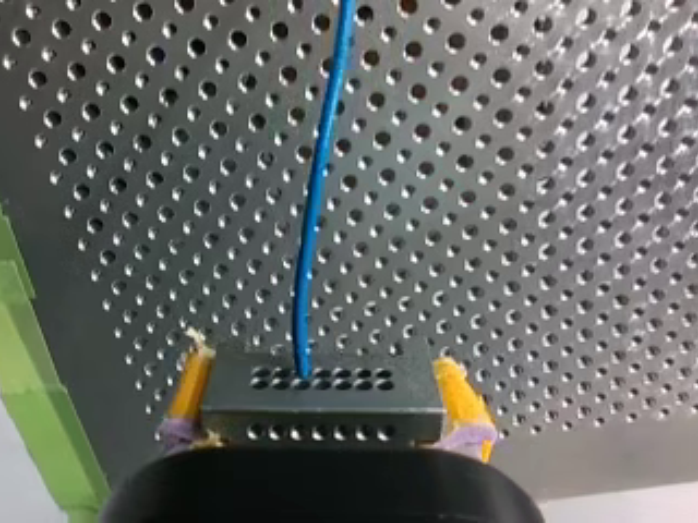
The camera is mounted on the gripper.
Verify: pixel (27, 463) has smaller depth from the camera than pixel (624, 249). (Y/N) N
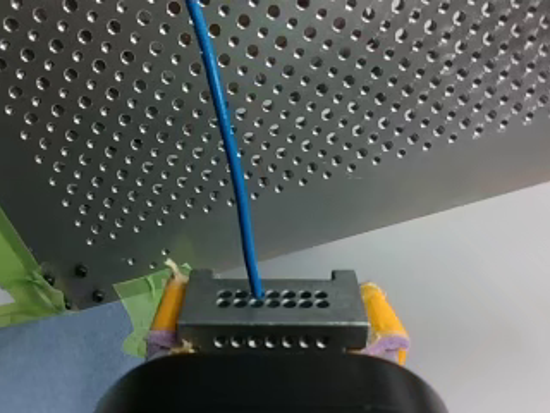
Verify: pixel (43, 136) has smaller depth from the camera than pixel (85, 274). (Y/N) Y
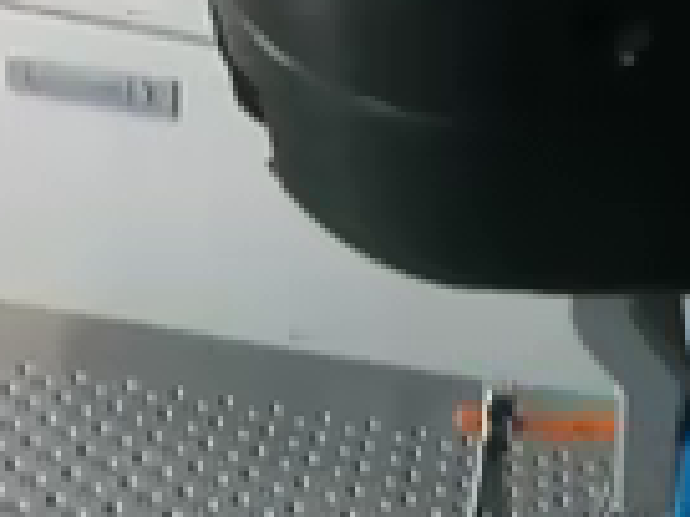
Verify: pixel (63, 367) has smaller depth from the camera than pixel (53, 205). (Y/N) Y
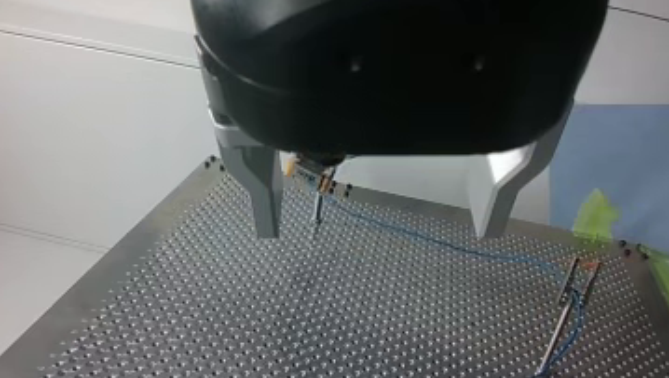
Verify: the white cabinet at (64, 140) has smaller depth from the camera than the blue screen at (641, 168). (Y/N) N
